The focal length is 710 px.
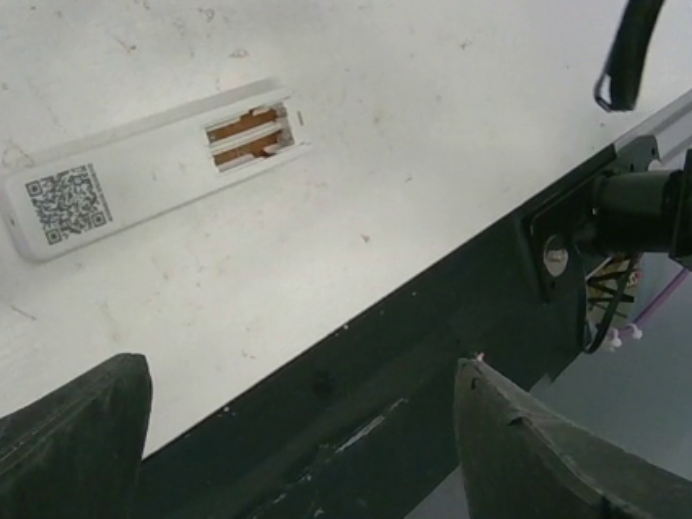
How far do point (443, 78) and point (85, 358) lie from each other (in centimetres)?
27.8

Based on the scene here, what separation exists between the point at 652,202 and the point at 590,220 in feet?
0.163

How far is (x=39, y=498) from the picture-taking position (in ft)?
0.298

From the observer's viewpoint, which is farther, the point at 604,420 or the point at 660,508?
the point at 604,420

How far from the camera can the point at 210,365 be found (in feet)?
1.136

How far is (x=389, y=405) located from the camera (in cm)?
42.5

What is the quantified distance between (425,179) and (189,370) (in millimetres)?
194

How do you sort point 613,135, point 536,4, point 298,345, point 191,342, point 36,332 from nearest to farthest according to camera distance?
point 36,332 < point 191,342 < point 298,345 < point 536,4 < point 613,135

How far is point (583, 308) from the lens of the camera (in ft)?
1.838

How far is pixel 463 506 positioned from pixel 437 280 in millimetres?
157

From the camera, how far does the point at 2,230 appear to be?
28.2 cm

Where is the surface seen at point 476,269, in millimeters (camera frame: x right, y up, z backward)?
(87, -7, -477)

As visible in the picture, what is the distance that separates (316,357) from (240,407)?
54 mm

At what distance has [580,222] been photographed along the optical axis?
54.8 cm

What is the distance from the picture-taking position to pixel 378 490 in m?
0.419

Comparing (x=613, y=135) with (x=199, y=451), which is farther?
(x=613, y=135)

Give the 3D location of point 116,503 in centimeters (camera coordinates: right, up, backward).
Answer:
(-4.1, -4.4, -12.3)

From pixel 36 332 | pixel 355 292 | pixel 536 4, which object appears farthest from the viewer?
pixel 536 4

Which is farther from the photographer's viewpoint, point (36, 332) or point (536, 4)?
point (536, 4)

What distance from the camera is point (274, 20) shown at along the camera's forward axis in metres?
0.367

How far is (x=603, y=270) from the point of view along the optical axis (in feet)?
1.898

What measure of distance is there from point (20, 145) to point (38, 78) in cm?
2.9

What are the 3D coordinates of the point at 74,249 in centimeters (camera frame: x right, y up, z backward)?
(-11.0, 0.4, -28.2)
